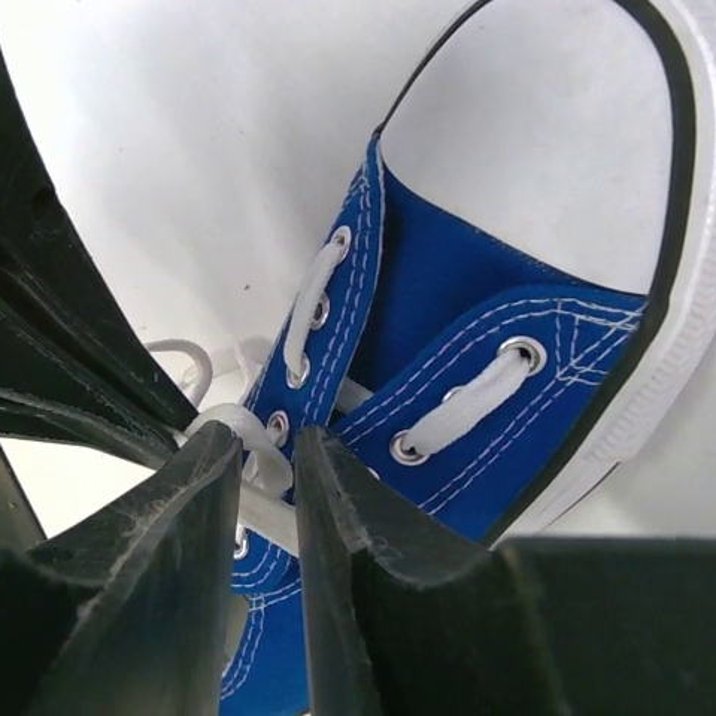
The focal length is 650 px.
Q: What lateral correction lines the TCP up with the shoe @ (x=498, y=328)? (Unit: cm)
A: Should be 4.9 centimetres to the right.
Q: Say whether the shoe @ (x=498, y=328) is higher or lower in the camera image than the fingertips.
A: In the camera image, the shoe @ (x=498, y=328) appears higher than the fingertips.
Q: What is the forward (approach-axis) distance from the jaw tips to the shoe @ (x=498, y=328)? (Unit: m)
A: Around 0.009 metres forward.
